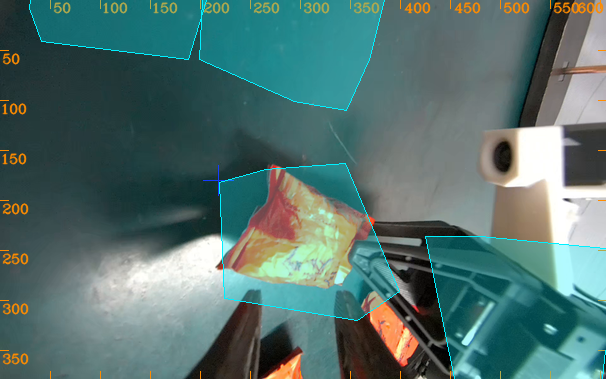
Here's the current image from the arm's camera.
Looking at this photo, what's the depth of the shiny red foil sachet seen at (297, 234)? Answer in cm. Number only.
10.8
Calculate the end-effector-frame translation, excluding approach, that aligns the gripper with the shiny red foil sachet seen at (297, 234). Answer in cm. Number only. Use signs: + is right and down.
[-0.1, -1.8]
